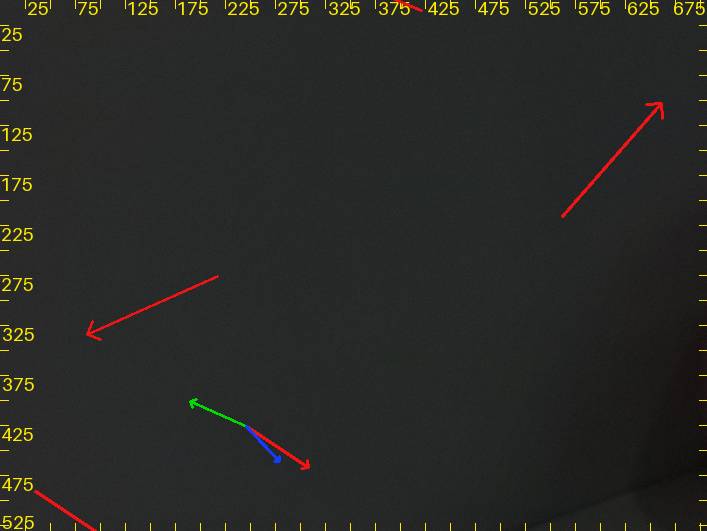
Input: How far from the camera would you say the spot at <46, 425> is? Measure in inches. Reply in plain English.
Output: The range from the camera to the spot at <46, 425> is 14 inches.
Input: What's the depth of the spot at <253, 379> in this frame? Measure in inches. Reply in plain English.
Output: Relative to the camera, the spot at <253, 379> sits at a depth of 15 inches.
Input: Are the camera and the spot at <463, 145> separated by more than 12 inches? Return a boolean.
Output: true
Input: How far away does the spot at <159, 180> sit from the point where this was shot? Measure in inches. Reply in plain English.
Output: The z-distance from the camera to the spot at <159, 180> is 13 inches.
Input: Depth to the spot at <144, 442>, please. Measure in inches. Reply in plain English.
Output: From where the picture was taken, the spot at <144, 442> is about 15 inches away.
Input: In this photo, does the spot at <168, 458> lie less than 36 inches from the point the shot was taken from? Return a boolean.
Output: true
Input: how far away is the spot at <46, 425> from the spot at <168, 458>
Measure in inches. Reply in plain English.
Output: The straight-line distance between the spot at <168, 458> and the spot at <46, 425> is 2 inches.
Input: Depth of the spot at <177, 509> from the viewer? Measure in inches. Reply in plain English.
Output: The camera depth at the spot at <177, 509> is 16 inches.
